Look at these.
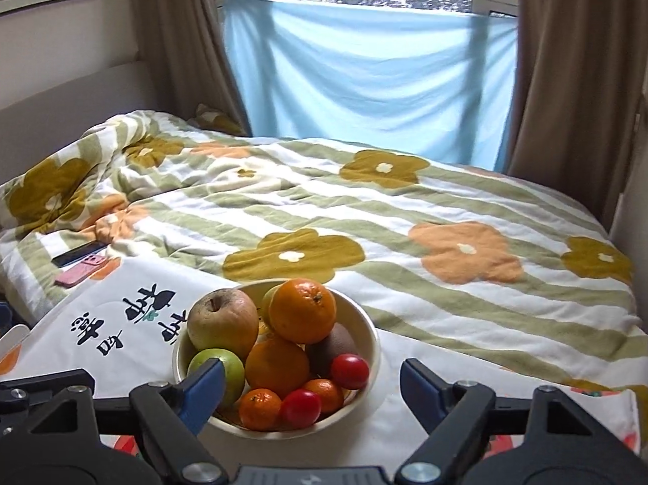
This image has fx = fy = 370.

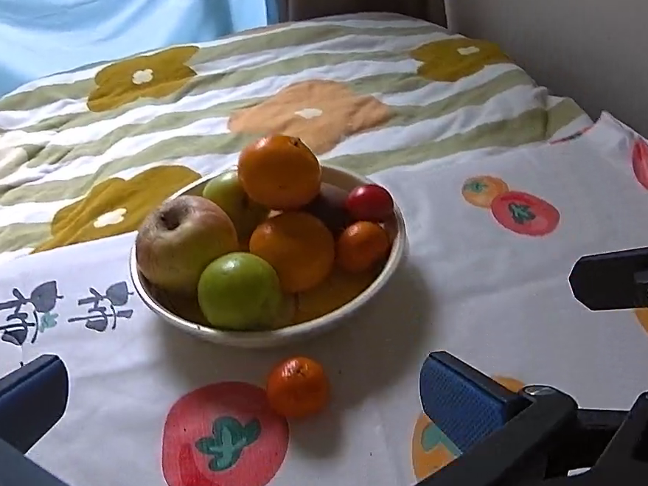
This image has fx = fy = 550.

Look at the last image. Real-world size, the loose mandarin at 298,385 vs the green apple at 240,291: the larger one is the green apple.
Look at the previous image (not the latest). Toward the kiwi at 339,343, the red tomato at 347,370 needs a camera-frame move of 0.5 centimeters to the left, 1.8 centimeters up and 3.4 centimeters forward.
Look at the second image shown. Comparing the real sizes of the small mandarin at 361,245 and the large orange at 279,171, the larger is the large orange.
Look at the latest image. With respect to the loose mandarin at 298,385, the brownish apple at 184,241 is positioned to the left in the frame.
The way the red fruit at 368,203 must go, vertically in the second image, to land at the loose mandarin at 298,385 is down.
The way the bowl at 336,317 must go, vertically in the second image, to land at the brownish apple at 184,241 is up.
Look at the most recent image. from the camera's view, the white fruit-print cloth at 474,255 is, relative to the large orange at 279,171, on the right.
